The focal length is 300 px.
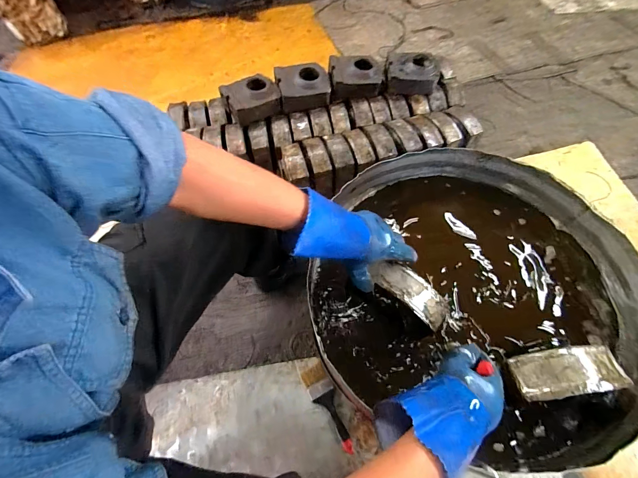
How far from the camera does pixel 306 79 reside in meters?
1.100

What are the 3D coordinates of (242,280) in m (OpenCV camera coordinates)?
(-0.240, 0.129, 0.936)

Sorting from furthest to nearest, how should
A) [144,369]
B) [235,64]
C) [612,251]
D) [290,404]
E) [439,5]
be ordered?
[439,5] → [235,64] → [290,404] → [612,251] → [144,369]

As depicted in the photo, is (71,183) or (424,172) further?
(424,172)

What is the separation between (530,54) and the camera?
1619 millimetres

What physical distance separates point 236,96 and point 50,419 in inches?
42.00

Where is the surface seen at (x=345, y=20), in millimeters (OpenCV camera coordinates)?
(168, -1369, 1870)

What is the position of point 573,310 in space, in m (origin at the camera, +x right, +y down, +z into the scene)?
(0.487, 0.136, 0.572)

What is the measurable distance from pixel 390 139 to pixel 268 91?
1.542 feet

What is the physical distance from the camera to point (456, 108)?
1.139 meters

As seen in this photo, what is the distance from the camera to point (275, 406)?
76.7cm

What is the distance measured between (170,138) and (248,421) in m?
0.729

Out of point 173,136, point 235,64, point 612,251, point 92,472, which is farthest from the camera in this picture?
point 235,64

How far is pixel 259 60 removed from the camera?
5.466ft

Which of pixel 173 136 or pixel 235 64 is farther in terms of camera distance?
pixel 235 64

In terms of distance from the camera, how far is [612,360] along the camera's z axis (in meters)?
0.451

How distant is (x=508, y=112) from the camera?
1.386 m

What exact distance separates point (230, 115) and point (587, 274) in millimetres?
1150

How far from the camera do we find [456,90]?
1176mm

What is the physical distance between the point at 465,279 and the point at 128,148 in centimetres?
60.4

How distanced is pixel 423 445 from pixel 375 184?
0.535 metres

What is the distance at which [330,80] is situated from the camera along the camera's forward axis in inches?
42.89
